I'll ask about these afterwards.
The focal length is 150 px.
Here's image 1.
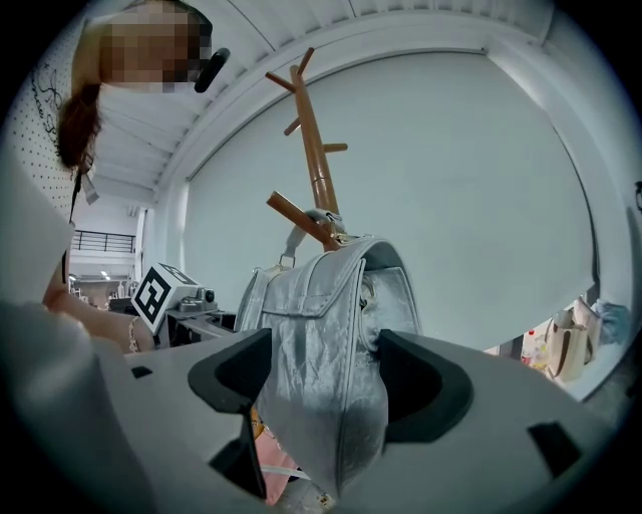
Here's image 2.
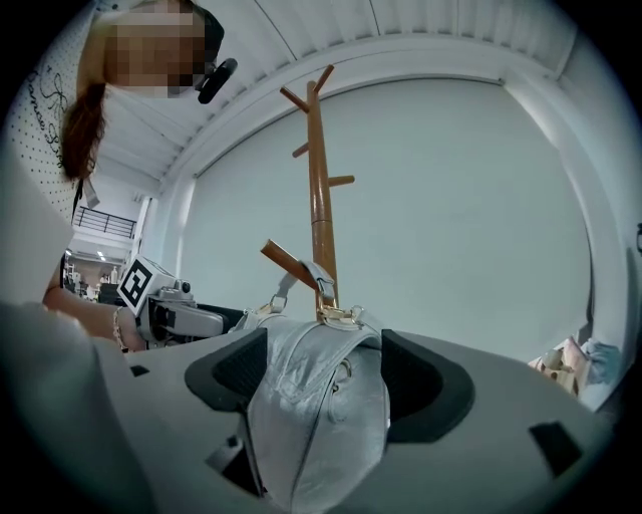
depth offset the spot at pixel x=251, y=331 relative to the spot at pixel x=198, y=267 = -109 centimetres
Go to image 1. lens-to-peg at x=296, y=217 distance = 16 centimetres
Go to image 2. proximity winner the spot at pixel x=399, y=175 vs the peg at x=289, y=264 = the peg at x=289, y=264
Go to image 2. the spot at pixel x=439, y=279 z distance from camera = 51 centimetres
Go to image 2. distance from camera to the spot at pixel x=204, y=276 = 111 centimetres
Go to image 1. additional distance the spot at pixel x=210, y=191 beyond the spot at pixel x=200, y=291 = 103 centimetres
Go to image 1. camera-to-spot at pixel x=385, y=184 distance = 61 centimetres
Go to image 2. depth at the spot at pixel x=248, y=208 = 99 centimetres
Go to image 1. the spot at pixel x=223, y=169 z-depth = 116 centimetres
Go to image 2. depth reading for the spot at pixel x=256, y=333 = 8 centimetres
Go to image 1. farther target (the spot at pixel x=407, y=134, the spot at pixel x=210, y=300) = the spot at pixel x=407, y=134
